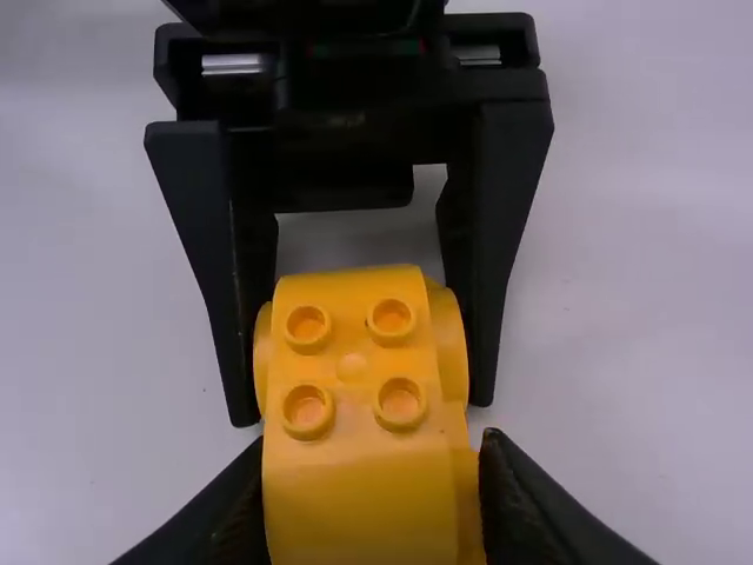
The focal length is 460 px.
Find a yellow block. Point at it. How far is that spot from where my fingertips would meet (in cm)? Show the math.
Where the fingertips would meet: at (381, 457), depth ≈ 9.5 cm
Yellow block: at (370, 465), depth ≈ 8.8 cm
Forward = object depth − fingertip depth = 8.8 − 9.5 = -0.7 cm
Right of the fingertips ≈ -0.2 cm
Down from the fingertips ≈ -0.1 cm
Distance = √(forward² + right² + down²) = √((-0.7)² + (-0.2)² + (-0.1)²) = 0.7 cm
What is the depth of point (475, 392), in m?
0.132
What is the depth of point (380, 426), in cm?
9.2
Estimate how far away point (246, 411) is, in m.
0.130
